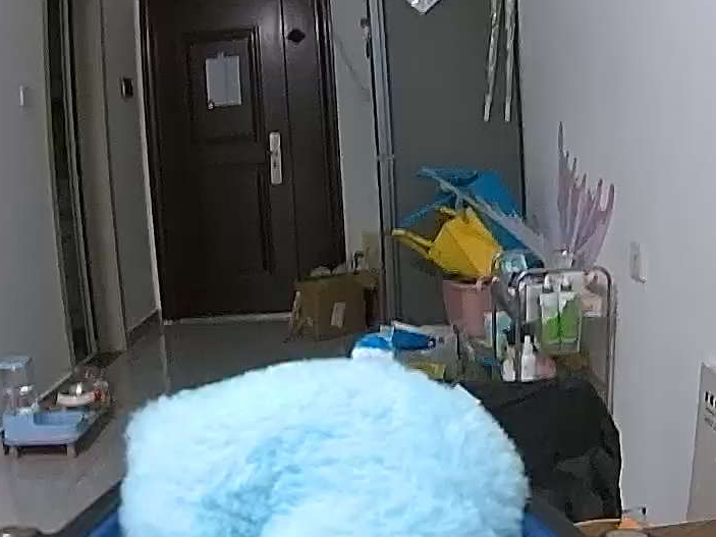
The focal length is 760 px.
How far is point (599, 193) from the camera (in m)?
1.87
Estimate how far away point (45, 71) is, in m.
3.12
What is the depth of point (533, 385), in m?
1.04
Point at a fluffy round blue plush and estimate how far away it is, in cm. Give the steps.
Pixel: (321, 531)
Edge pixels: (120, 531), (523, 524)
Size in the image = sqrt((523 - 120)^2 + (531 - 524)^2) = 403 px
Actual size: about 6.5 cm
Distance = focal length * actual size / size in the image = 760 * 6.5 / 403 = 12.3 cm
